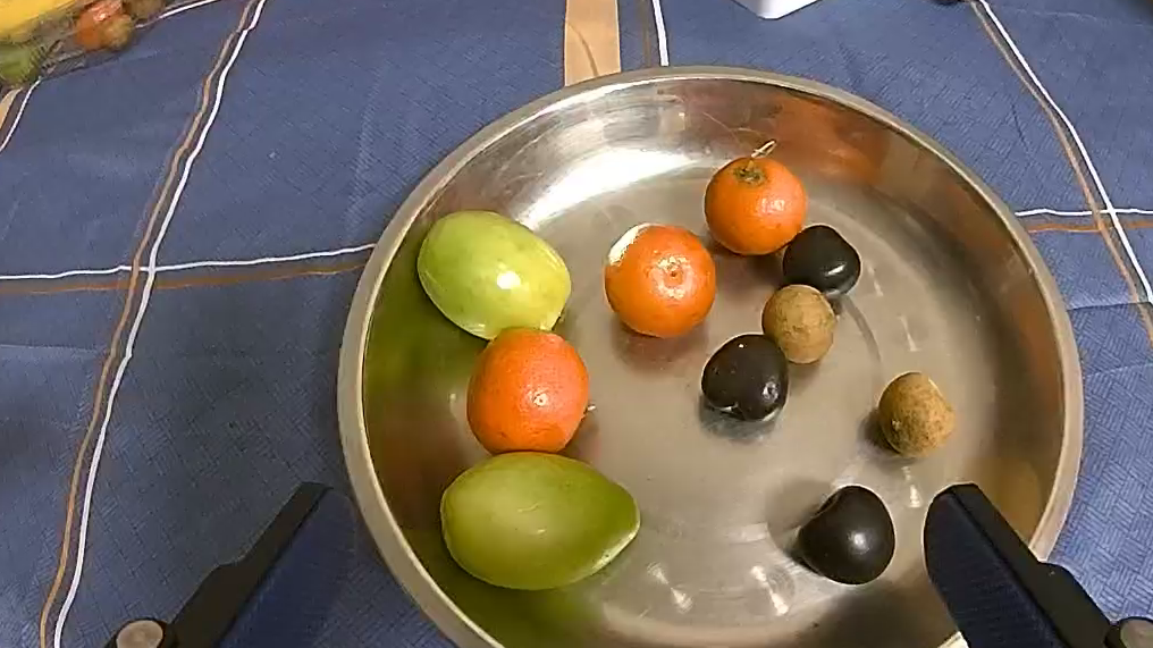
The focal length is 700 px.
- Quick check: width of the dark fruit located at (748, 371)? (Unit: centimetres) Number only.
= 2.6
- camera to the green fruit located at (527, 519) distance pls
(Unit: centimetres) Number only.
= 17.0
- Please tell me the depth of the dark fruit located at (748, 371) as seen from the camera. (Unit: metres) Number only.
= 0.206
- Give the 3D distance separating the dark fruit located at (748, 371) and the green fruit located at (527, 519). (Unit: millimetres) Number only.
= 79
